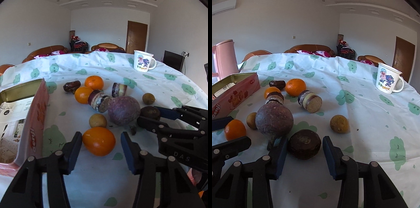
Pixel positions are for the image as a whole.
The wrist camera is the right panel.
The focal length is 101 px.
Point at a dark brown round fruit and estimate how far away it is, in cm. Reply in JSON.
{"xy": [304, 144], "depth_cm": 10.4}
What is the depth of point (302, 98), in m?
0.17
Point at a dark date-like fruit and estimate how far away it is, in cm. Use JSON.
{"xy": [277, 83], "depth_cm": 23.1}
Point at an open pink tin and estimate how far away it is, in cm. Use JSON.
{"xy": [226, 96], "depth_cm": 16.4}
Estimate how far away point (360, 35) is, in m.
2.77
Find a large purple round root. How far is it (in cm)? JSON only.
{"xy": [274, 122], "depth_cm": 10.9}
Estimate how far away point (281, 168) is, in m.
0.08
